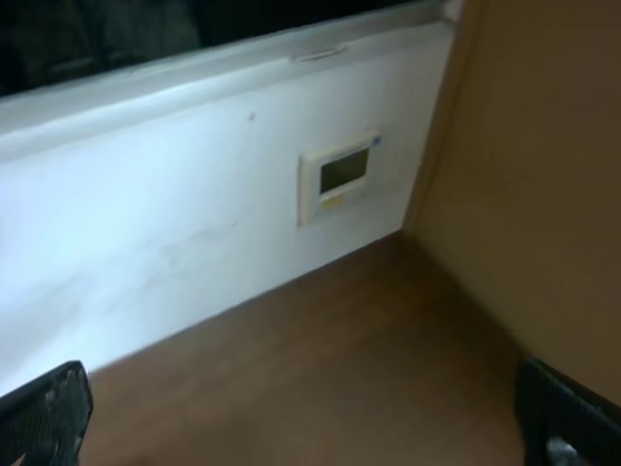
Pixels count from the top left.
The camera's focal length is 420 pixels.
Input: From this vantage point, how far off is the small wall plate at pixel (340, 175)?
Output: 59.5 centimetres
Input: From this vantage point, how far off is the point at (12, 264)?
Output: 41.7 centimetres
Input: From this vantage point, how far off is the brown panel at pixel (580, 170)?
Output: 48.4 centimetres
